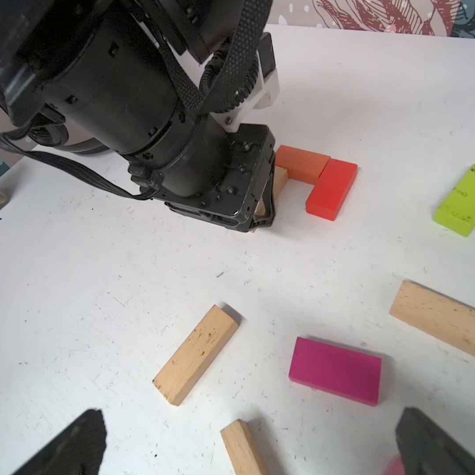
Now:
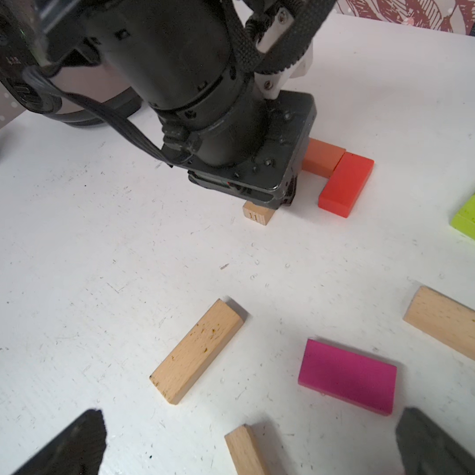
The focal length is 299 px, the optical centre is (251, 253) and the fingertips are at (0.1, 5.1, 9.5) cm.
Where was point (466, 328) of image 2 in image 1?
[448, 318]
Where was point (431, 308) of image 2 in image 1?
[414, 301]
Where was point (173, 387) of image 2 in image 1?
[174, 389]
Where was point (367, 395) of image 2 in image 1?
[354, 387]
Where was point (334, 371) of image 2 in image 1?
[323, 367]
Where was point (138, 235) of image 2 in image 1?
[141, 251]
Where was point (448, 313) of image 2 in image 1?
[430, 305]
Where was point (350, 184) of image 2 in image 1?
[335, 189]
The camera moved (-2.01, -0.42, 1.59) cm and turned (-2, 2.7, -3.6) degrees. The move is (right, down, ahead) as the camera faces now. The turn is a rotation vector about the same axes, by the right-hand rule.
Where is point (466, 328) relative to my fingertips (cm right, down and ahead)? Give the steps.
Same point in image 1: (448, 318)
Lens distortion: small
Without the rotation = (448, 318) rotated by (2, -2.7, 3.6) degrees = (423, 317)
Shift in x = 423 - 466 = -43 px
Pixels from centre = 423 - 251 = 172 px
Depth = (focal length * move right - pixels from centre * move ahead) / shift = (299 * (-2.01) - 172 * 1.59) / (-43) = (-600.99 - 273.48) / (-43) = -874.47 / (-43) = 20.3 cm
Right of the camera ~ 14.7 cm
Down from the camera ~ 4.8 cm
From the fingertips = (right, down, depth) - fingertips = (14.7, 4.8, 20.3) - (0.1, 5.1, 9.5) = (14.6, -0.3, 10.8) cm
Between the fingers? no
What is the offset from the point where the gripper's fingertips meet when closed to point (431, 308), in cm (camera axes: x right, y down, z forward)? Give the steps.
Same point in image 1: (414, 301)
Lens distortion: small
Without the rotation = (414, 301) rotated by (2, -2.7, 3.6) degrees = (392, 299)
Shift in x = 392 - 431 = -39 px
Pixels from centre = 392 - 251 = 141 px
Depth = (focal length * move right - pixels from centre * move ahead) / shift = (299 * (-2.01) - 141 * 1.59) / (-39) = (-600.99 - 224.19) / (-39) = -825.18 / (-39) = 21.2 cm
Right of the camera ~ 12.8 cm
Down from the camera ~ 3.6 cm
From the fingertips = (right, down, depth) - fingertips = (12.8, 3.6, 21.2) - (0.1, 5.1, 9.5) = (12.7, -1.5, 11.7) cm
Between the fingers? no
